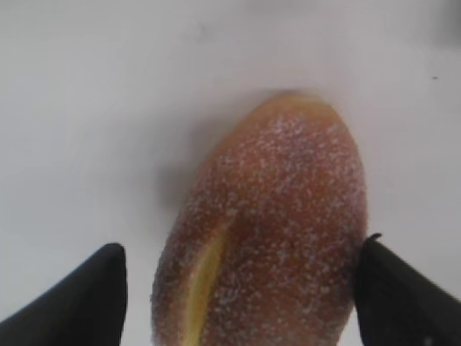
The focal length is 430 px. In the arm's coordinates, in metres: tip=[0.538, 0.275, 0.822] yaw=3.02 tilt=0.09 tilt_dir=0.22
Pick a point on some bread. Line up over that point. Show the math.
Bread: at (253, 302)
Going straight down, the gripper lands at: (241, 273)
Gap right in the image ~ 0.004 m
Gap up in the image ~ -0.006 m
Image right, in the arm's axes = (cos(yaw), sin(yaw)) = (cos(3.02), sin(3.02)) = (-0.993, 0.121)
Image up, in the arm's axes = (-sin(yaw), cos(yaw)) = (-0.121, -0.993)
Move = gap right * image right + gap up * image up = 0.004 * (-0.993, 0.121) + (-0.006) * (-0.121, -0.993) = (-0.003, 0.006) m
Target = tip + move = (0.538, 0.275) + (-0.003, 0.006) = (0.535, 0.281) m
Length of the move = sqrt((-0.003)**2 + 0.006**2) = 0.007 m
Lined up before moving (within 0.02 m)? 0.007 < 0.02, so yes
